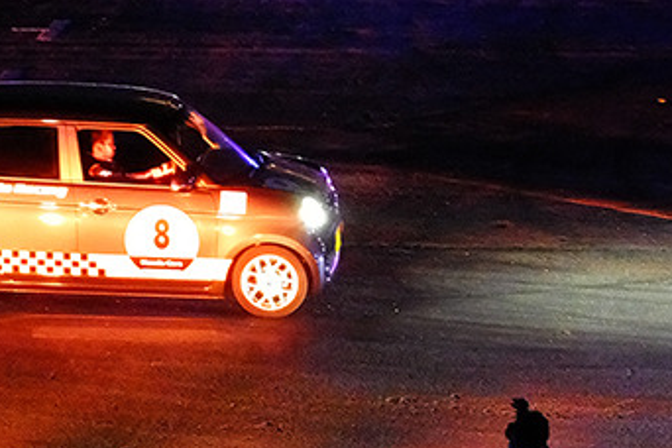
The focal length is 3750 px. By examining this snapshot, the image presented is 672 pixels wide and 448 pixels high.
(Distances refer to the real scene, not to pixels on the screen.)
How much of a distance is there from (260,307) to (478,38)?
14236 millimetres

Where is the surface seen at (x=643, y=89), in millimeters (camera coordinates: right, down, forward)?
(3250, -1422, 39721)

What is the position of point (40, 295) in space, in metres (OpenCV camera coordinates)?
(-2.39, 0.58, 30.31)

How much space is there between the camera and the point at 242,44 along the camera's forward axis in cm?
4301

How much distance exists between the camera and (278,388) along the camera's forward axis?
26.9 metres

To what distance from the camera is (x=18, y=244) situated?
96.0 ft

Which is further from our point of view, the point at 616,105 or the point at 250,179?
the point at 616,105

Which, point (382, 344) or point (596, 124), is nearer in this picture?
point (382, 344)

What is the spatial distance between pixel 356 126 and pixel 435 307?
338 inches

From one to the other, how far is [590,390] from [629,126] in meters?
11.3

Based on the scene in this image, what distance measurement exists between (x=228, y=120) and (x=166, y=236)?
9437 mm

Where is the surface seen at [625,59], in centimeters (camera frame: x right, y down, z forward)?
(320, -181, 4151)

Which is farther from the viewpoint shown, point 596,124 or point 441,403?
point 596,124

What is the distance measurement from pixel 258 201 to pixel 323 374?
6.93 ft

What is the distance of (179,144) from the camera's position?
28942 mm

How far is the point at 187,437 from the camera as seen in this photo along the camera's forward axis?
25.4 m

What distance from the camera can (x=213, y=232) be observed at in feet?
95.0

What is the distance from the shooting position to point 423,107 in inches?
1536

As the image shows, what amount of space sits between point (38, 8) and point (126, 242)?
54.4 feet

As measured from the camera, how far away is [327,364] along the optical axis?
27636 mm

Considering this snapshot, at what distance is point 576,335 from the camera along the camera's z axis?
93.4ft
